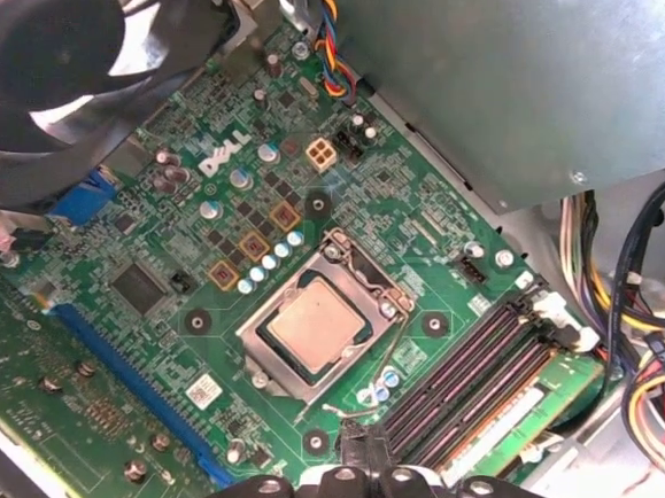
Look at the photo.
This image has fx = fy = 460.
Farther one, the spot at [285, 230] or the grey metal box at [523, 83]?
That's the spot at [285, 230].
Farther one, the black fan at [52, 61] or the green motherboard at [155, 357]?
That's the green motherboard.
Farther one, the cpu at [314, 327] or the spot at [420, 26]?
That's the cpu at [314, 327].
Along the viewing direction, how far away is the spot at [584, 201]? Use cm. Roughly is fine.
19 centimeters.
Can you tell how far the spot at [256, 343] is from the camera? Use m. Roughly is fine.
I'd estimate 0.20 meters.
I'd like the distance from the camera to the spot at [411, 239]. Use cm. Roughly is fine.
Maybe 21 centimeters.
